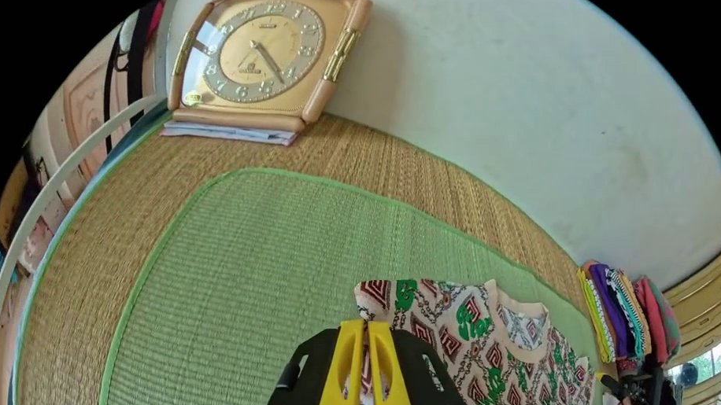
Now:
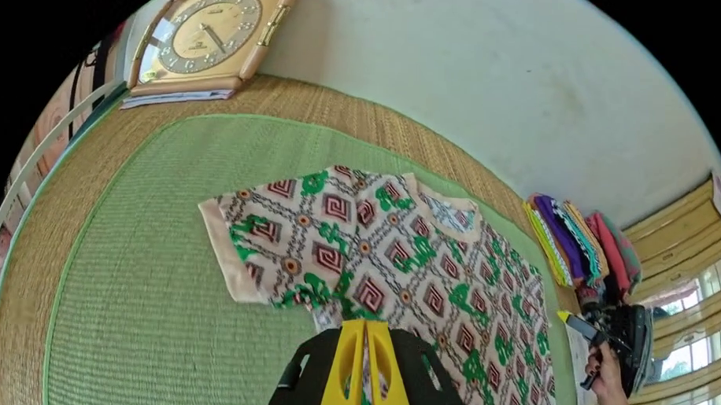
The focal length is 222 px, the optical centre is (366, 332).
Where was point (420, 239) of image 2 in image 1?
[494, 372]
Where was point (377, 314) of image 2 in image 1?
out of view
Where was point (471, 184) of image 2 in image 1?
[537, 262]
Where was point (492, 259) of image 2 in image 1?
[552, 374]
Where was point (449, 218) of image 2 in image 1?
[521, 332]
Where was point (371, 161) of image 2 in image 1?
[451, 259]
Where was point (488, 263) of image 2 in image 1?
[548, 382]
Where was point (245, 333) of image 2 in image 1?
out of view
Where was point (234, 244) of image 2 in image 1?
hidden
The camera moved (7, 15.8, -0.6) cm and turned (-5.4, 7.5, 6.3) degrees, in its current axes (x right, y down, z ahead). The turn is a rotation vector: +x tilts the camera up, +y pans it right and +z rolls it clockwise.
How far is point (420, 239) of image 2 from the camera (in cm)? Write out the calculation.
In image 1: (494, 372)
Lens distortion: too large to triangulate
Estimated depth ≈ 33.4 cm
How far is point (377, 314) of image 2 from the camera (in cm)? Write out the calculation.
In image 1: out of view, so can't triangulate
Estimated depth ≈ 26.8 cm
